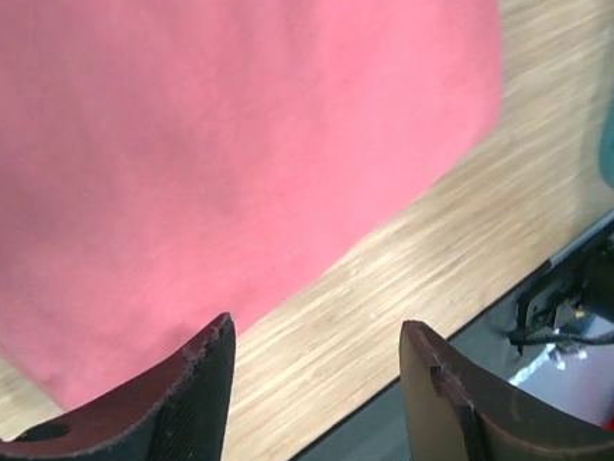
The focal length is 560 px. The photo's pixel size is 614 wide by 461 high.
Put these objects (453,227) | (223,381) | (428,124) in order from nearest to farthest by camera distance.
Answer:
(223,381) → (428,124) → (453,227)

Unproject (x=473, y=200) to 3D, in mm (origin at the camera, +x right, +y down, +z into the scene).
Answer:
(104, -18, 341)

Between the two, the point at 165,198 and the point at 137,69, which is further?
the point at 165,198

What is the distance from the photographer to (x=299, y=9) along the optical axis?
187 millimetres

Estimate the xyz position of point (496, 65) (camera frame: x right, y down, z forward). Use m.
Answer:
(0.091, -0.079, 0.265)

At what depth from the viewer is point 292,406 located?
12.26 inches

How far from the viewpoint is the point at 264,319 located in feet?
0.889

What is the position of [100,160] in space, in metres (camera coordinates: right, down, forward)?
(-0.062, -0.021, 0.171)

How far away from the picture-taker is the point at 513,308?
43.2 centimetres

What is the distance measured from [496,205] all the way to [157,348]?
243 mm

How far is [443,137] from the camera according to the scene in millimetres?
264

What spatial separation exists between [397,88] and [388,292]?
13.5 cm

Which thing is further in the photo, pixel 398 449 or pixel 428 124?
pixel 398 449

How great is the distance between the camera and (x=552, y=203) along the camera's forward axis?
1.339ft

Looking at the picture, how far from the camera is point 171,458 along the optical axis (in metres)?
0.085

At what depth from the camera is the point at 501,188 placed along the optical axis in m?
0.357

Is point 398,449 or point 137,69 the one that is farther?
point 398,449

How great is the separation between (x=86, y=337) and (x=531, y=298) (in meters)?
0.350

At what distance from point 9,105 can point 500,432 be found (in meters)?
0.143

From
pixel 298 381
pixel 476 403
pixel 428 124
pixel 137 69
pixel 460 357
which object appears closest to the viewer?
pixel 476 403

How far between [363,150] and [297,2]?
2.62 inches

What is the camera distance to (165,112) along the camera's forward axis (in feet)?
0.577

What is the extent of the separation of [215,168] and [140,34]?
4.9cm
